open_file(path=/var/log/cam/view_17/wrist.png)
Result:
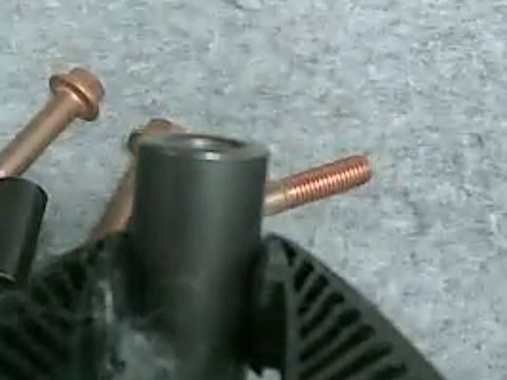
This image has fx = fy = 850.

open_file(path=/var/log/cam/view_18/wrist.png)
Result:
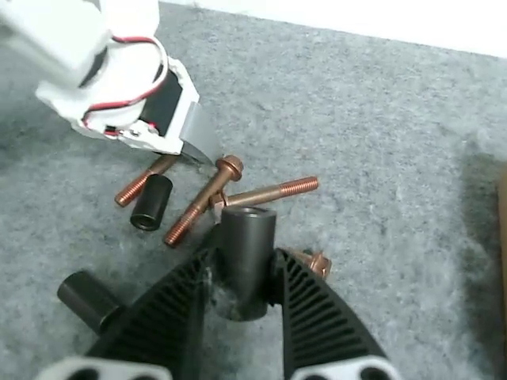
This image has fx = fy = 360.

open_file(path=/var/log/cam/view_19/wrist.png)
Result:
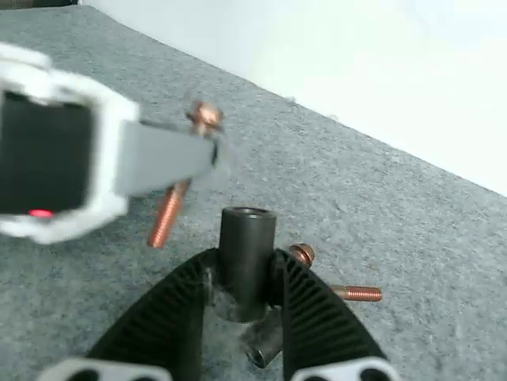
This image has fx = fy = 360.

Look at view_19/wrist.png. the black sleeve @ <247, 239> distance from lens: 5 inches.
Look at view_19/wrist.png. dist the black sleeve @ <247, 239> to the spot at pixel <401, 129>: 15 inches.
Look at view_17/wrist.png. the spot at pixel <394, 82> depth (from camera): 12 inches.
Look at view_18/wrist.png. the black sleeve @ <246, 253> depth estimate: 5 inches.
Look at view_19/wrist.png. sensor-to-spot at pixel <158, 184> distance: 5 inches.
